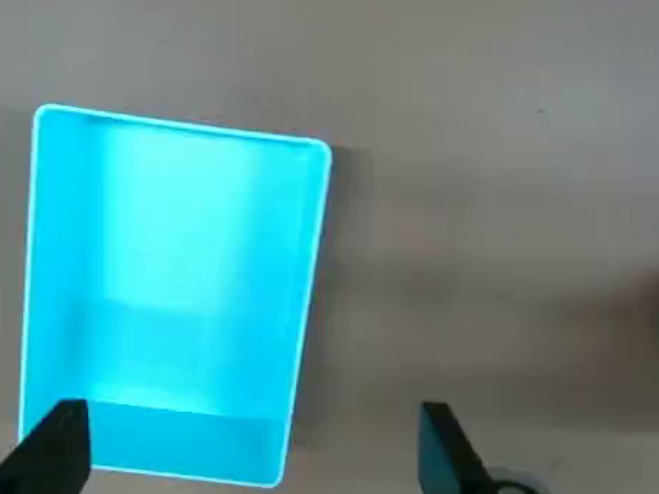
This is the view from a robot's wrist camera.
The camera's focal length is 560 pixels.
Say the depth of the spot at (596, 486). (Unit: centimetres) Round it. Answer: 67
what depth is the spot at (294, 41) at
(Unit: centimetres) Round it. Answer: 53
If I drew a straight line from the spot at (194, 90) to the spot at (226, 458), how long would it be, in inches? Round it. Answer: 14
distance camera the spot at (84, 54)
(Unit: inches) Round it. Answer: 20
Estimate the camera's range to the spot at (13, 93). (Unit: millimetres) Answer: 515
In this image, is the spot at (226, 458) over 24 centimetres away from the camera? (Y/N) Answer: Y
